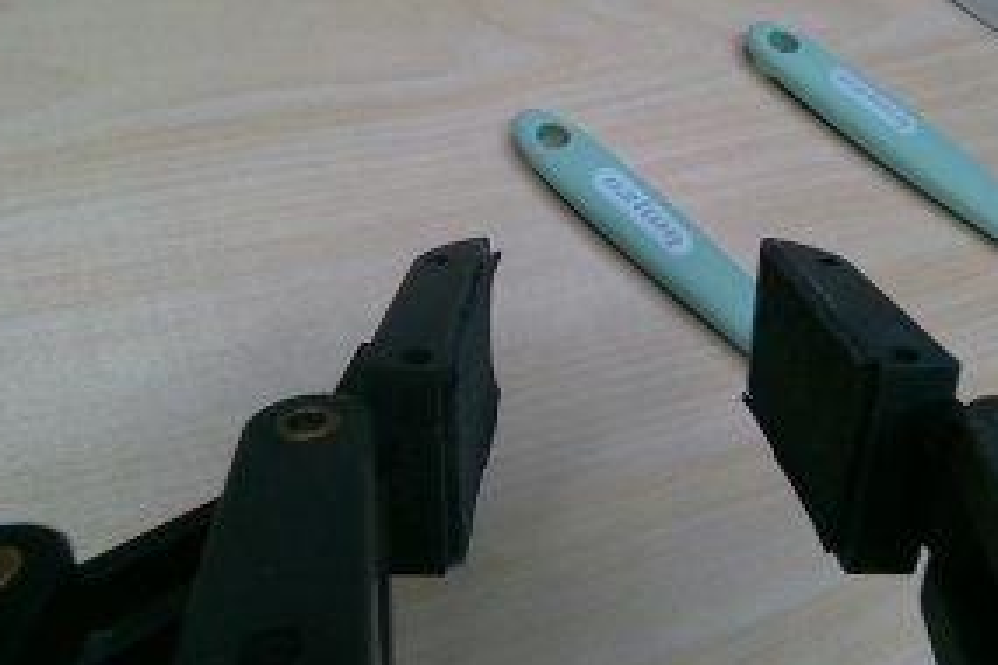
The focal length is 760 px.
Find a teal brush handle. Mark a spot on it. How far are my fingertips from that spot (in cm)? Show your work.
Where the fingertips would meet: at (638, 355), depth ≈ 11.4 cm
Teal brush handle: at (628, 208), depth ≈ 15.3 cm
Forward = object depth − fingertip depth = 15.3 − 11.4 = 3.9 cm
Right of the fingertips ≈ 0.1 cm
Down from the fingertips ≈ -2.7 cm
Total distance = √(forward² + right² + down²) = √(3.9² + 0.1² + (-2.7)²) = 4.7 cm
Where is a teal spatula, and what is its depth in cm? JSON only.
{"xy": [936, 162], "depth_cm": 17.9}
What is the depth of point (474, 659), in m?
0.12
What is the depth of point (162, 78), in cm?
15.1
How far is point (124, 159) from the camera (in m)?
0.14
